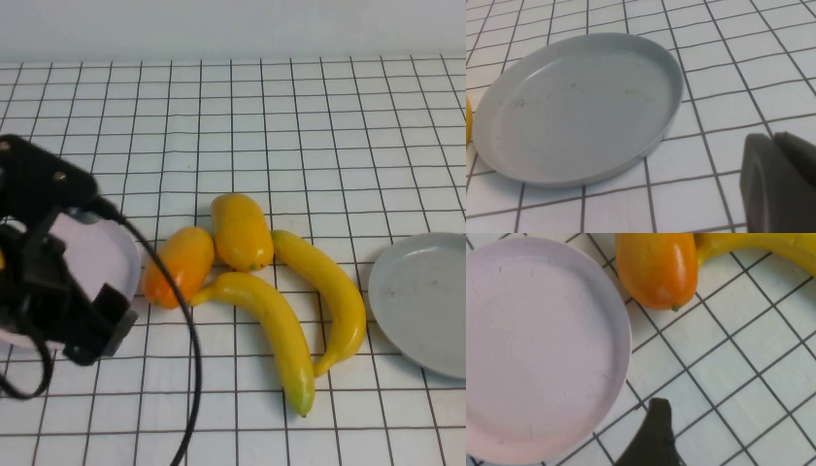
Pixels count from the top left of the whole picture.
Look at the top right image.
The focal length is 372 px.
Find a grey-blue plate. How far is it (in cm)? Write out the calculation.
Position in the image: (579, 106)
Edge pixels: (473, 137), (682, 85)
Size in pixels = sqrt((682 - 473)**2 + (137 - 85)**2) = 215 px
Physical size ~ 18.5 cm
Distance from the camera = focal length * physical size / size in pixels = 372 * 18.5 / 215 = 32.0 cm
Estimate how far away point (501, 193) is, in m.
0.293
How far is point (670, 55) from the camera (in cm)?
35.4
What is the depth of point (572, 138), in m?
0.318
